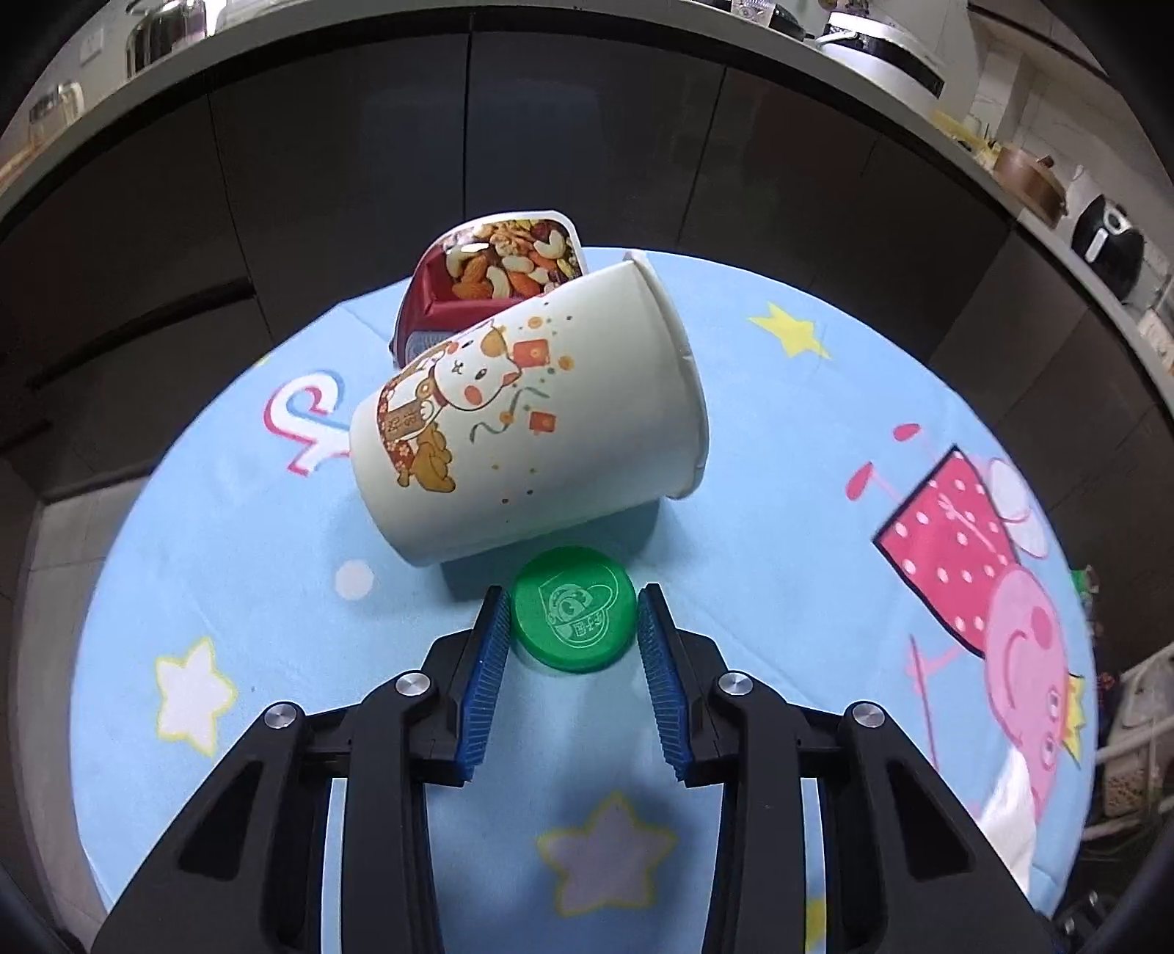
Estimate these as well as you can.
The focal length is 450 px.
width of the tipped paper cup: 53 mm
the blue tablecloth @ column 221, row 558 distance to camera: 121 mm
